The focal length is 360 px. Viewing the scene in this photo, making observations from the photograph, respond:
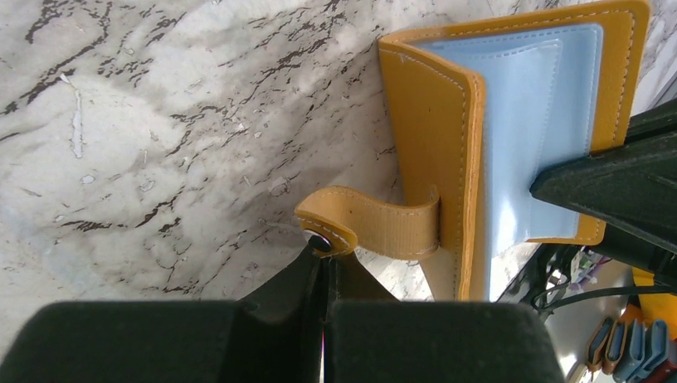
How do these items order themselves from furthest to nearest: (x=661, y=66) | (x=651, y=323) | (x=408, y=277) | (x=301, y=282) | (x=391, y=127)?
(x=651, y=323) → (x=661, y=66) → (x=408, y=277) → (x=391, y=127) → (x=301, y=282)

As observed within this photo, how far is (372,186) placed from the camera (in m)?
0.162

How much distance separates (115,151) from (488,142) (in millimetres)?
109

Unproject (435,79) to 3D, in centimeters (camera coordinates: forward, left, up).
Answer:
(11.3, -3.1, 3.5)

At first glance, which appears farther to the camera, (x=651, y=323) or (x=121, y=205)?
(x=651, y=323)

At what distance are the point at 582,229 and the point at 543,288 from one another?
224 millimetres

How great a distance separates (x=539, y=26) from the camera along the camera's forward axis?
0.113 metres

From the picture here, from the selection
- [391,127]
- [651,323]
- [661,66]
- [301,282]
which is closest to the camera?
[301,282]

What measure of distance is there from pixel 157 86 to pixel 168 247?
1.92 inches

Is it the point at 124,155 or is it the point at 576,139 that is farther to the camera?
the point at 576,139

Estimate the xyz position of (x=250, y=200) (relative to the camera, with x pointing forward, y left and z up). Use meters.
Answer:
(0.126, 0.031, -0.003)

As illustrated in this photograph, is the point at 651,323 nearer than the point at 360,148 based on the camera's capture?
No

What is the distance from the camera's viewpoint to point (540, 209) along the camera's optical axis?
142mm

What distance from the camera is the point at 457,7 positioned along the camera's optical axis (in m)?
0.161

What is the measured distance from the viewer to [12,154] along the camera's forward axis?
8.5cm

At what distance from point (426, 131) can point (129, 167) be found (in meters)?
0.095

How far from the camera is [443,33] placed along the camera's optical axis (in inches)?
5.18

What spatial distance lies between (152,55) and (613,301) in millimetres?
775

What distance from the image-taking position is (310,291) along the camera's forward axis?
84 mm

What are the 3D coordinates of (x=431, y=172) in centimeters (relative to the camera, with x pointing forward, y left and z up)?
(13.5, -3.5, 0.7)

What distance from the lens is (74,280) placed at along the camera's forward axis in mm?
100

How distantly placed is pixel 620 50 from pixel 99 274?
0.564ft

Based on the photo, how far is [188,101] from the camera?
104 millimetres
